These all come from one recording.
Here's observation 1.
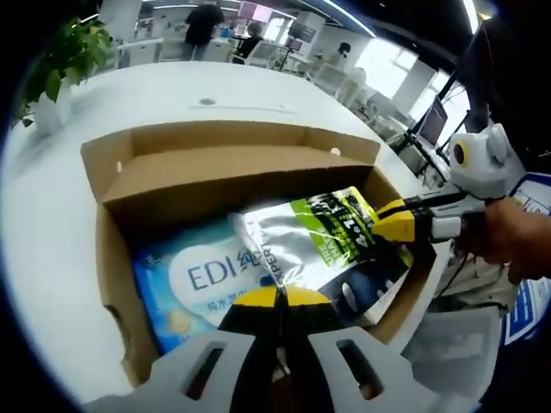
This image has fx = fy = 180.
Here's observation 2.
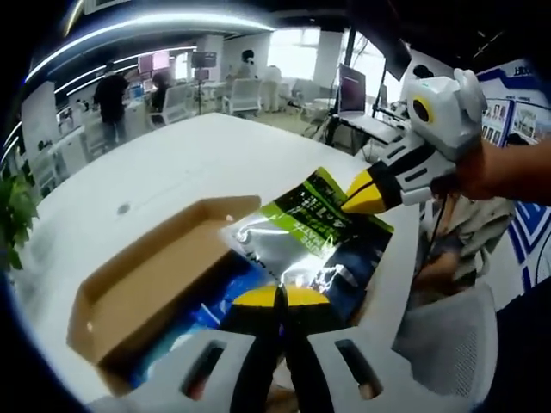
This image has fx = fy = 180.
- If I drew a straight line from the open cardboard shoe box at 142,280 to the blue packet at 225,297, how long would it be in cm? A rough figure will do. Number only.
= 14
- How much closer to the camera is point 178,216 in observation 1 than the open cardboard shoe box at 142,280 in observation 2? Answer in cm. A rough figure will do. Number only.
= 7
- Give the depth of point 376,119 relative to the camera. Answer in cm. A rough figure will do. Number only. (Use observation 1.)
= 205
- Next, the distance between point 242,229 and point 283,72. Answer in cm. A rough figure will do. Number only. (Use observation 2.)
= 529
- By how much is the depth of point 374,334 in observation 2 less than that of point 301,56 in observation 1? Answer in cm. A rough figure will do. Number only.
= 265
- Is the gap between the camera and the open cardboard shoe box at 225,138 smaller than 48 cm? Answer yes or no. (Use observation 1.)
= yes
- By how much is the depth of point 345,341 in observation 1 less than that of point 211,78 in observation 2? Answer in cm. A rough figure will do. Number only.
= 280
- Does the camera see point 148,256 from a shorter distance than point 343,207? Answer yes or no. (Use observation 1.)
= yes
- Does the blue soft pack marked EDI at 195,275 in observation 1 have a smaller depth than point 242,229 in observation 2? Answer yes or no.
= yes
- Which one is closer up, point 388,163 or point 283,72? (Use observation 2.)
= point 388,163
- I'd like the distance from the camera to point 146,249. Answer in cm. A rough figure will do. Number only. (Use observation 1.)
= 11
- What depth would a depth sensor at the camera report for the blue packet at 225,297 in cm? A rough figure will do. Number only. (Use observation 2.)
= 18
